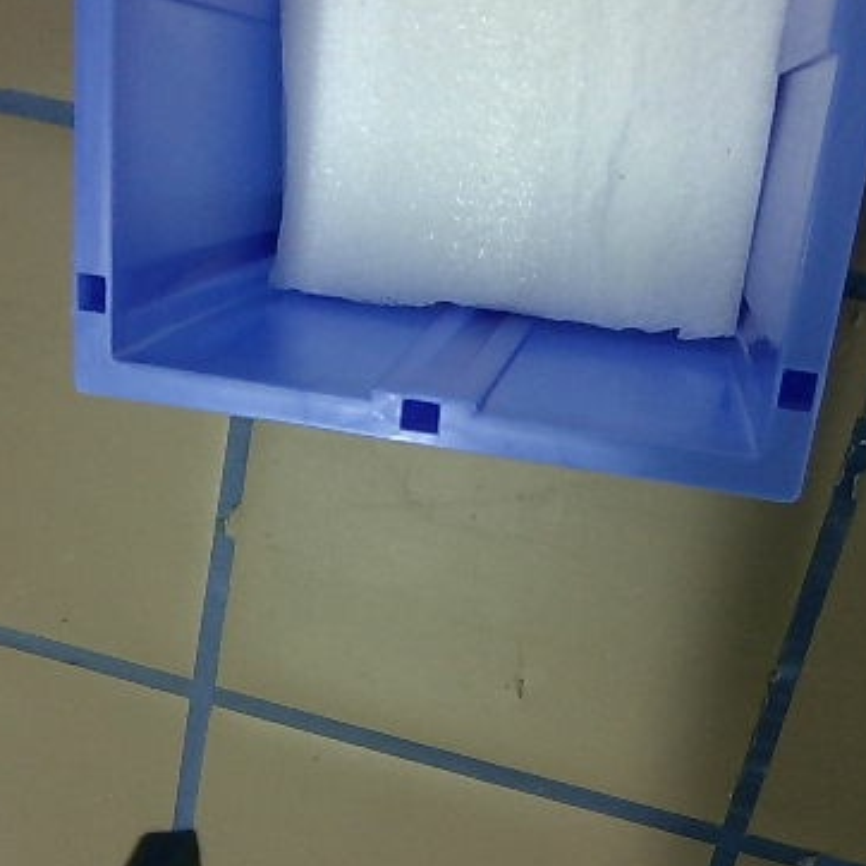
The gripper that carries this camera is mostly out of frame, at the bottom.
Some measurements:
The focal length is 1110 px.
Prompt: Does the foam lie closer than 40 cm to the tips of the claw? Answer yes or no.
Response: yes

